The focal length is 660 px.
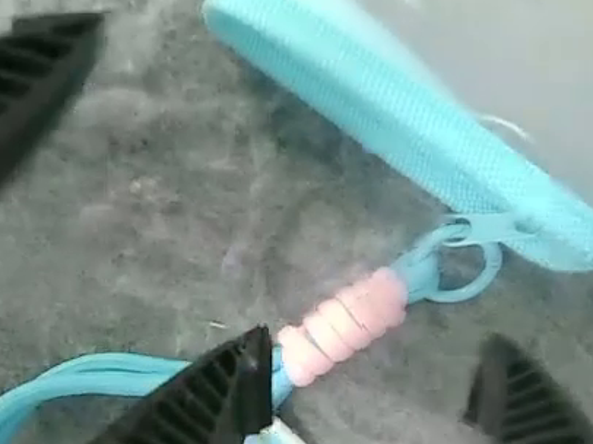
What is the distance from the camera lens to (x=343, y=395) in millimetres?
172

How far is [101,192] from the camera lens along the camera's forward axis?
17.8cm

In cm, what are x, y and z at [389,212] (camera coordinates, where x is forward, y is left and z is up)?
(17.4, -2.5, 0.3)

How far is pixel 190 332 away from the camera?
0.572ft

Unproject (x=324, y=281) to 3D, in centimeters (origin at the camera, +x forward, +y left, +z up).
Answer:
(17.4, -0.8, -1.6)

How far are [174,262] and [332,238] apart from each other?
4.2 cm

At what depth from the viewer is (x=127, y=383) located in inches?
6.70

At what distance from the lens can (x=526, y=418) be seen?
0.334ft

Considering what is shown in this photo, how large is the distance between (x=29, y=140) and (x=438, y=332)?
0.116 meters

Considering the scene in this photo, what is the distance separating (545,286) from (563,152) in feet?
0.118

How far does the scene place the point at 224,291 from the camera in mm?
174

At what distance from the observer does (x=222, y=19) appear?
16.1cm

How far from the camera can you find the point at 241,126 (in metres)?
0.177

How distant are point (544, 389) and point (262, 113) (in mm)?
102

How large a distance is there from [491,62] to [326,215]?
0.060 metres

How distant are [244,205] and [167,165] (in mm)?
23

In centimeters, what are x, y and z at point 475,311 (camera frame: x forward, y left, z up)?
(17.1, -4.7, -2.4)

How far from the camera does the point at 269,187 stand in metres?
0.176
